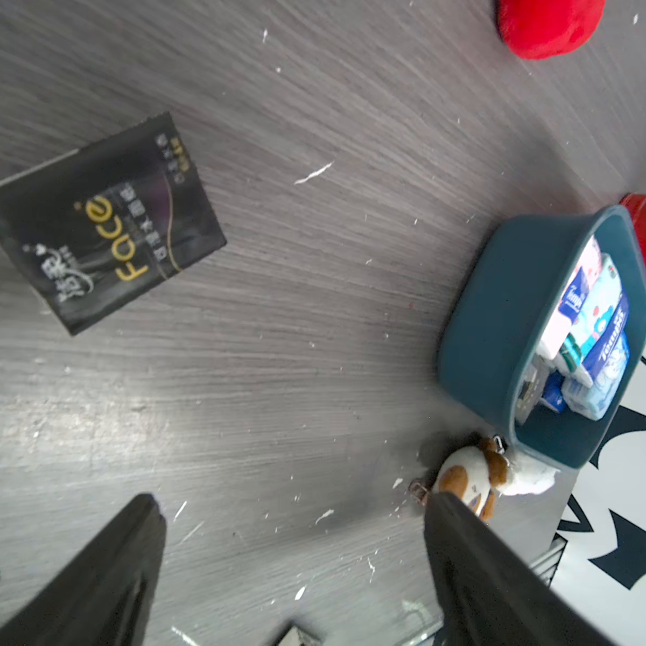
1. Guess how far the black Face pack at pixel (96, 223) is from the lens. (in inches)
4.4 in
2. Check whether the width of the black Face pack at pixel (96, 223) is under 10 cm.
Yes
